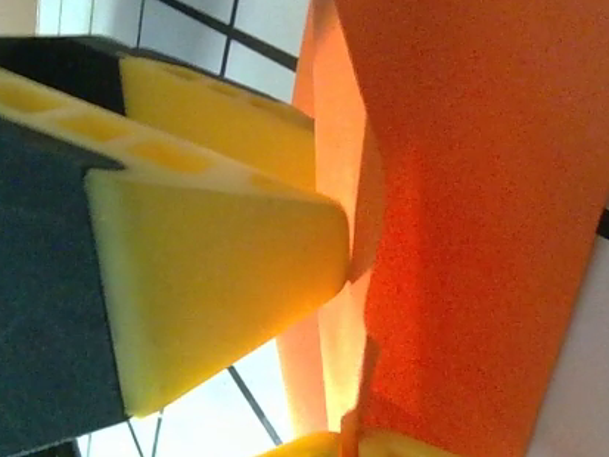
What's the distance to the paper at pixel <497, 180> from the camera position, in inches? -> It's roughly 4.0 in from the lens.
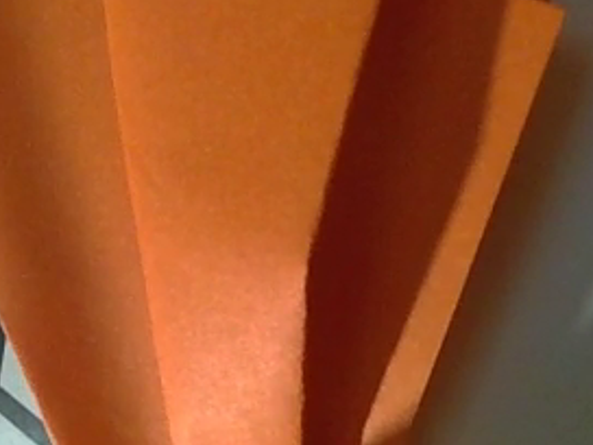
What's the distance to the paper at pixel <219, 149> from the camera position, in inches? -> It's roughly 3.0 in from the lens.
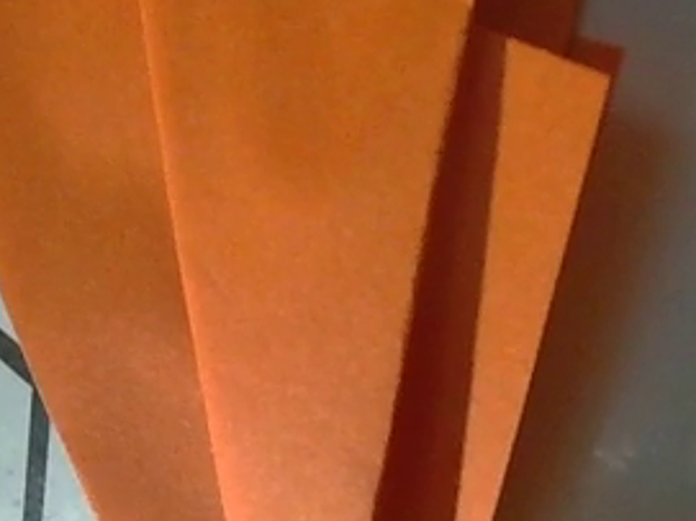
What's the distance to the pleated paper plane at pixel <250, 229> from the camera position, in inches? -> It's roughly 3.1 in from the lens.
